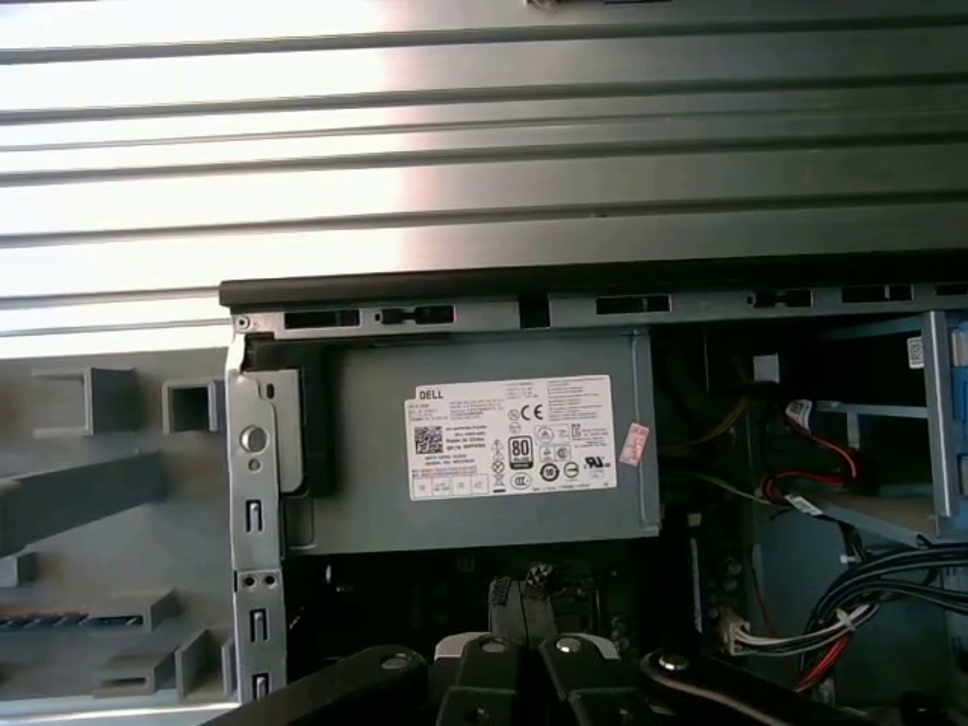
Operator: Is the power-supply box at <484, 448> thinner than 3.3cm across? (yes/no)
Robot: no
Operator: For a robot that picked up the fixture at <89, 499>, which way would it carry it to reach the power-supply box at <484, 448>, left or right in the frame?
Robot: right
